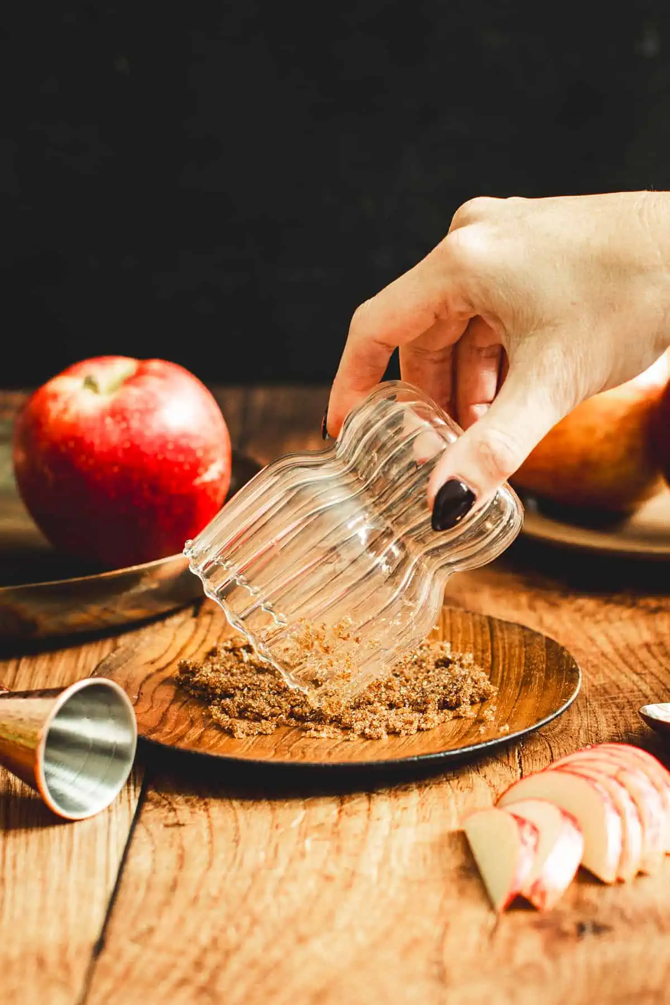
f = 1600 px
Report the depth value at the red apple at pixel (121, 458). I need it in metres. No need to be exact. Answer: 0.66 m
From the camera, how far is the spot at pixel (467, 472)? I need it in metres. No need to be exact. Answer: 0.49 m
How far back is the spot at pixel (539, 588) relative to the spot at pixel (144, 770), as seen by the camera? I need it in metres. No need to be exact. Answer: 0.17 m
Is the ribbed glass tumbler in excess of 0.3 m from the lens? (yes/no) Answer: yes
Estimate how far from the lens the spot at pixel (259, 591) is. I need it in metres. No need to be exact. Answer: 0.54 m
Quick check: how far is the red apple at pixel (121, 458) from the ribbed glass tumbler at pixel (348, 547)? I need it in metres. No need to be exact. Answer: 0.15 m
